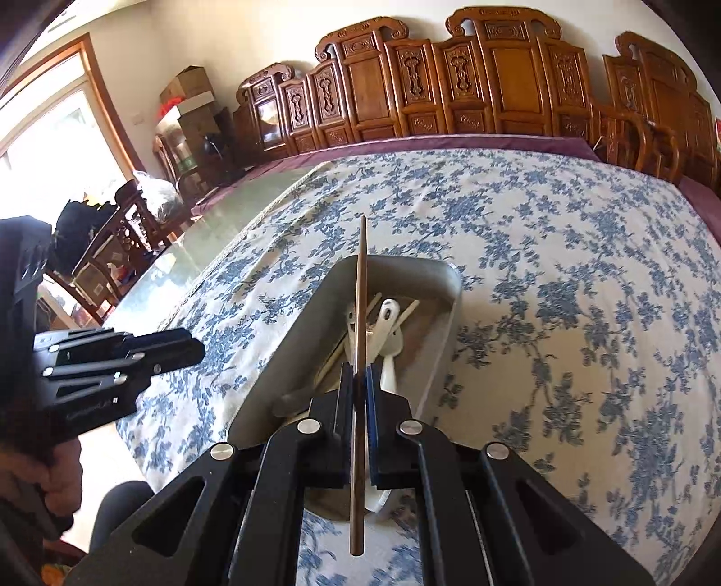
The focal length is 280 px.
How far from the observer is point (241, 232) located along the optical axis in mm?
542

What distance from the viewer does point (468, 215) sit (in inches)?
13.95

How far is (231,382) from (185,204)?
1.678m

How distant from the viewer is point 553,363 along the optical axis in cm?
18.5

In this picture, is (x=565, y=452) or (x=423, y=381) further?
(x=423, y=381)

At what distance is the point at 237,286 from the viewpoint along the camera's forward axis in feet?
1.272

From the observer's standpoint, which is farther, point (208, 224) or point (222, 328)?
point (208, 224)

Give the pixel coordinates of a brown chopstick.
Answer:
(360, 288)

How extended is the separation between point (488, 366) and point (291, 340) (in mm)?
163

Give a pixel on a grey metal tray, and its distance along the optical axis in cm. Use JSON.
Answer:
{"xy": [292, 336], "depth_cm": 22.2}

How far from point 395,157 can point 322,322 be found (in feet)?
1.701

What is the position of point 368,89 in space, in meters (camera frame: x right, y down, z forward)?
(0.049, -1.055, 1.064)

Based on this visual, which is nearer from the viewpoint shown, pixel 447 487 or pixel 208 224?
pixel 447 487

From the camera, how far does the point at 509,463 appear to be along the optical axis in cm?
6.0

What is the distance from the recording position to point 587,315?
0.652 ft

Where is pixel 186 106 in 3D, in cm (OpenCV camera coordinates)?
(-115.6, -132.7, 122.7)

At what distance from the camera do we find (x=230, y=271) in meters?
0.438

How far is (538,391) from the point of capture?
17.6cm

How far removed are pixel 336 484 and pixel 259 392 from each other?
0.487ft
